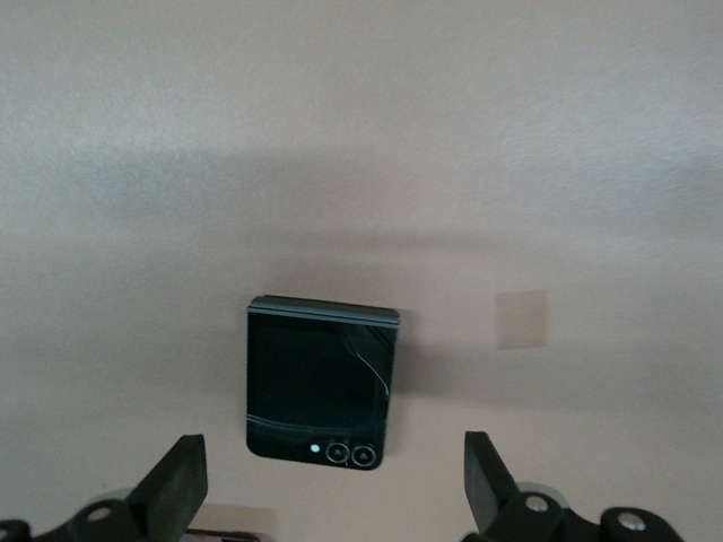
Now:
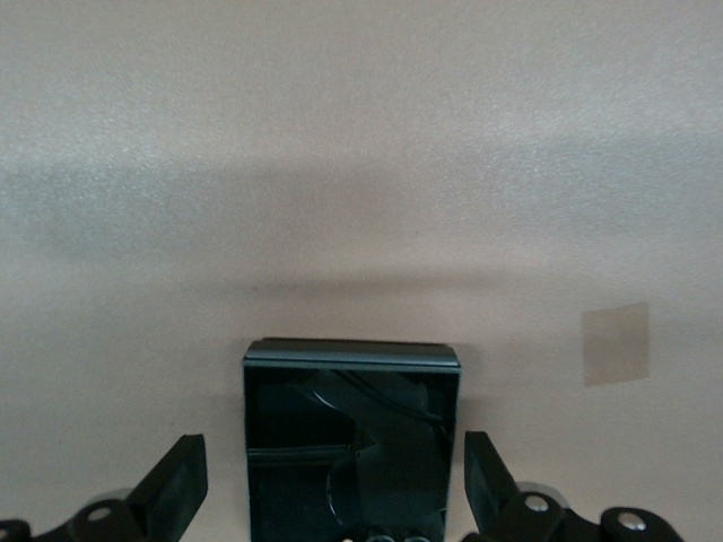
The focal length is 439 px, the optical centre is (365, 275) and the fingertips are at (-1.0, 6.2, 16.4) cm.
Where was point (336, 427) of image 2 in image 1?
[311, 360]
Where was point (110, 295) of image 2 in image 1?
[159, 257]
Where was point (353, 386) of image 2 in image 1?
[324, 332]
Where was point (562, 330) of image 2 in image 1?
[480, 305]
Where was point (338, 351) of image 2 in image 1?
[317, 307]
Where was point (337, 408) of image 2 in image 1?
[312, 346]
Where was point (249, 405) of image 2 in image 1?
[250, 340]
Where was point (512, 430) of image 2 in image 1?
[442, 378]
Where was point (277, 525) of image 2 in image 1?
[265, 430]
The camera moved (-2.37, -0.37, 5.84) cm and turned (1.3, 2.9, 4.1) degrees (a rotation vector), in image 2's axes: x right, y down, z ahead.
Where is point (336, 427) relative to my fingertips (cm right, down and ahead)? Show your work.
Match in image 1: (311, 360)
Lens distortion: small
Corrected for the turn = (311, 360) rotated by (-1.3, -2.9, -4.1) degrees = (295, 376)
Parallax in y = 376 - 427 = -51 px
Pixels from centre = 376 - 275 = 101 px
Depth = (focal length * move down - pixels from centre * move ahead) / parallax = (439 * (-0.37) - 101 * 5.84) / (-51) = (-162.43 - 589.84) / (-51) = -752.27 / (-51) = 14.8 cm
Right of the camera = (x - centre x) * depth / focal length = (336 - 365) * 14.8 / 439 = -1.0 cm
Down from the camera = (y - centre y) * depth / focal length = (427 - 275) * 14.8 / 439 = 5.1 cm
From the fingertips = (right, down, depth) - fingertips = (-1.0, 5.1, 14.8) - (-1.0, 6.2, 16.4) = (0.0, -1.1, -1.6) cm
Between the fingers? maybe
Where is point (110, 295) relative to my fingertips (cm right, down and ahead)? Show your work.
Match in image 1: (159, 257)
Lens distortion: small
Corrected for the turn = (159, 257) rotated by (-1.3, -2.9, -4.1) degrees = (131, 283)
Parallax in x = 131 - 110 = 21 px
Pixels from centre = 131 - 365 = -234 px
Depth = (focal length * move right - pixels from centre * move ahead) / parallax = (439 * (-2.37) - (-234) * 5.84) / 21 = (-1040.43 - (-1366.56)) / 21 = 326.13 / 21 = 15.5 cm
Right of the camera = (x - centre x) * depth / focal length = (110 - 365) * 15.5 / 439 = -9.0 cm
Down from the camera = (y - centre y) * depth / focal length = (295 - 275) * 15.5 / 439 = 0.7 cm
From the fingertips = (right, down, depth) - fingertips = (-9.0, 0.7, 15.5) - (-1.0, 6.2, 16.4) = (-8.0, -5.5, -0.9) cm
Between the fingers? no
